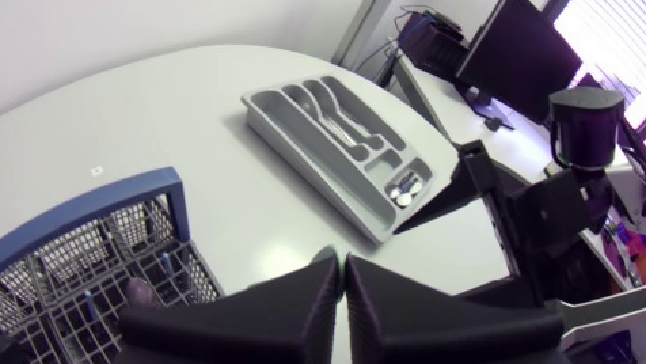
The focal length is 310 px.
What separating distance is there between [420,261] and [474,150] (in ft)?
1.106

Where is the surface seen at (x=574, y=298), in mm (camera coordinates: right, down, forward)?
(1574, 738, 1354)

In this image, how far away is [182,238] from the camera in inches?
9.86

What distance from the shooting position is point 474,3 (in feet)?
5.286

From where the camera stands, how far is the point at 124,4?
17.81 inches

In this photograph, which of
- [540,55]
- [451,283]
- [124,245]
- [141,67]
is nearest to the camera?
[124,245]

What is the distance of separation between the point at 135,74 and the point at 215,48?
0.797ft

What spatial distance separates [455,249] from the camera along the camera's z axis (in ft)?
1.884

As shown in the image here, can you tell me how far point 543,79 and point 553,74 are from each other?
0.063m

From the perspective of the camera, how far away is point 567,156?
0.181 m

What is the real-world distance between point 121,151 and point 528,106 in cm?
153.7

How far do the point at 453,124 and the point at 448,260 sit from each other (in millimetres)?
618

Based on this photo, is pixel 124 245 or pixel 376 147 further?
pixel 376 147

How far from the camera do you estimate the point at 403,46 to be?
1272mm

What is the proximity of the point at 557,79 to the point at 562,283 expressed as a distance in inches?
48.87

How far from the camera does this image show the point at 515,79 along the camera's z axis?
3.535ft

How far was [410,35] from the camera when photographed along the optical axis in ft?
4.004

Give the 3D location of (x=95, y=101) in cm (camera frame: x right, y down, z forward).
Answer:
(-43.4, -15.2, 45.3)

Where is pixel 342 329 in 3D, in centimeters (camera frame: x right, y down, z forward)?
(2.4, 19.8, 38.1)

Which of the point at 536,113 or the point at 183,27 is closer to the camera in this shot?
the point at 183,27

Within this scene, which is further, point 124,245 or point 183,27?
point 183,27

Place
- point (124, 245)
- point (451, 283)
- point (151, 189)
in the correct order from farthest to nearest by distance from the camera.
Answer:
point (451, 283) → point (124, 245) → point (151, 189)

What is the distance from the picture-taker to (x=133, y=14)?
49.0 cm
